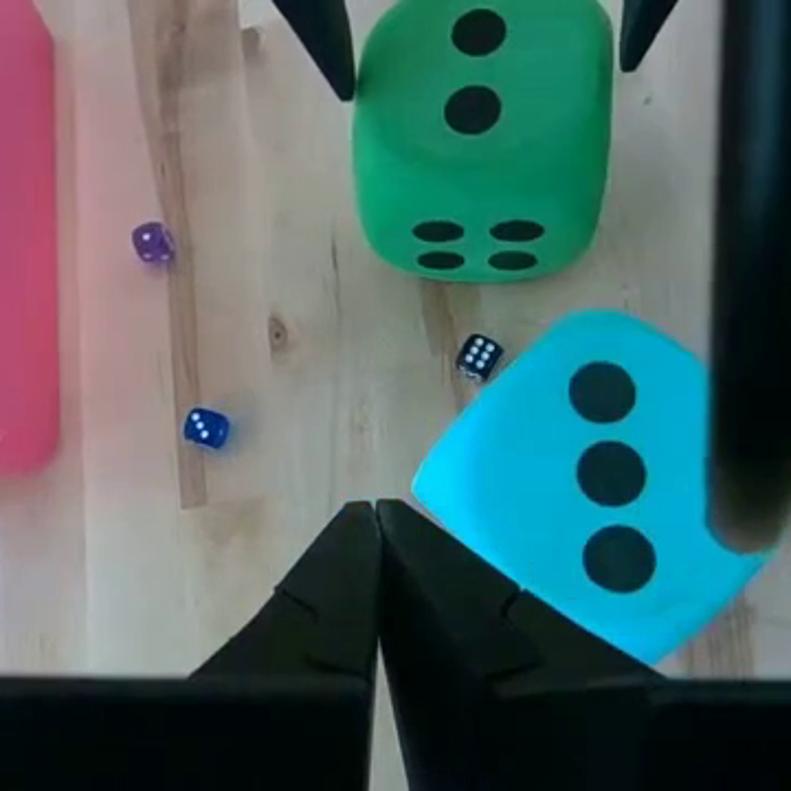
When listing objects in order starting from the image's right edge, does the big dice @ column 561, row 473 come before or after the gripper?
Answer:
before
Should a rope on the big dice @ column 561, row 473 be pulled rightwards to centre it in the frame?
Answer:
no
